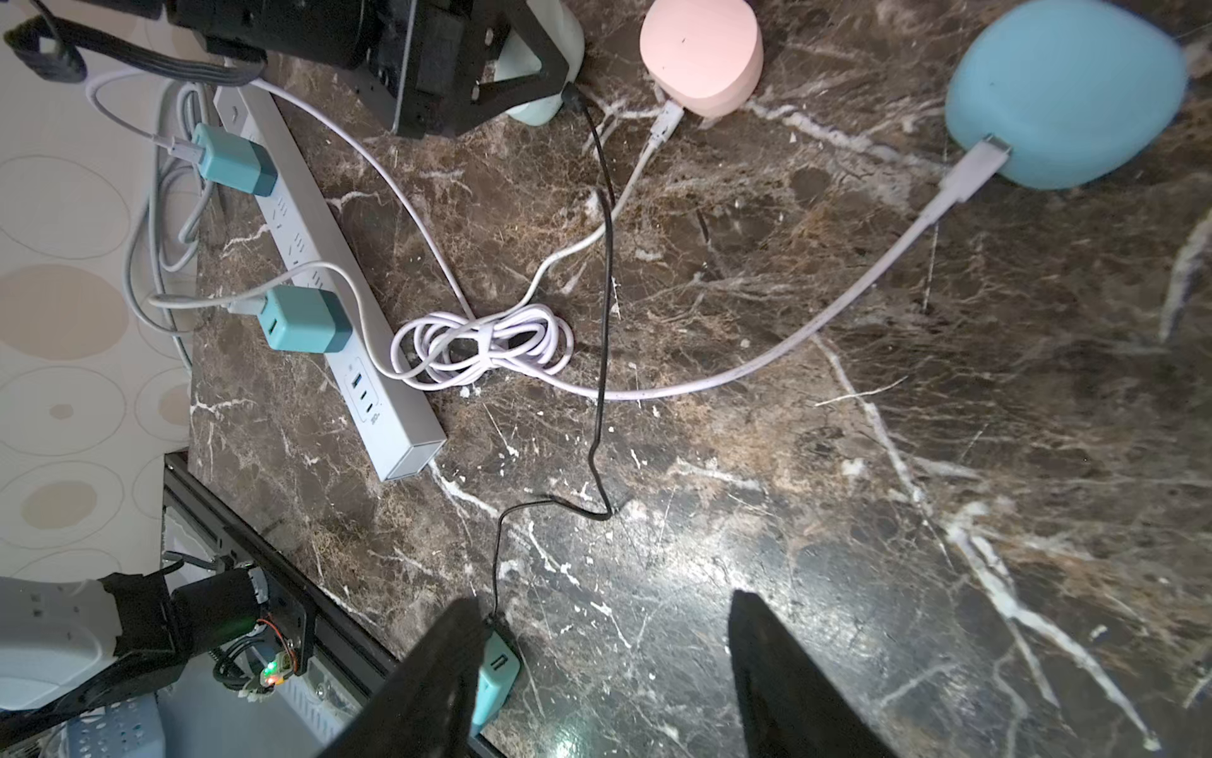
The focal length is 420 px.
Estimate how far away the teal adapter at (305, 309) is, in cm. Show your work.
Physical span: about 4.4 cm
Endpoints: (302, 352), (307, 287)
Span in pixels = sqrt((307 - 302)^2 + (352 - 287)^2) = 65 px
Depth = focal length * physical span / span in pixels = 420 * 4.4 / 65 = 28.4 cm
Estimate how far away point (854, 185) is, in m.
0.18
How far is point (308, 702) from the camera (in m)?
0.41
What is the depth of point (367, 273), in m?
0.35
